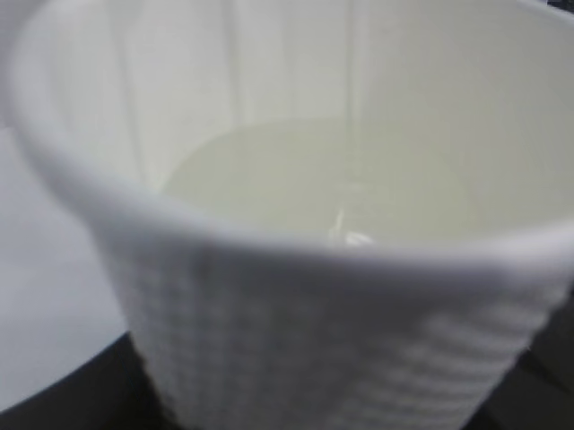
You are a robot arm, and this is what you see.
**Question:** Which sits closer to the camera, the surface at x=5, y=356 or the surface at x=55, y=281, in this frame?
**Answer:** the surface at x=5, y=356

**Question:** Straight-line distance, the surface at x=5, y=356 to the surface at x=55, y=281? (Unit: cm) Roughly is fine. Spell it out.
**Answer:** nine centimetres

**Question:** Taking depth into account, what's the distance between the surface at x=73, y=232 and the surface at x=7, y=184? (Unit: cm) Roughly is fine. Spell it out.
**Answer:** fifteen centimetres

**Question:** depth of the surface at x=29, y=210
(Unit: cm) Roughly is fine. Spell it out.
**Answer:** fifty-three centimetres

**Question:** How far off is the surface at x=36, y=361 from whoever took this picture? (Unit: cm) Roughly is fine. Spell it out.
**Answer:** thirty-six centimetres

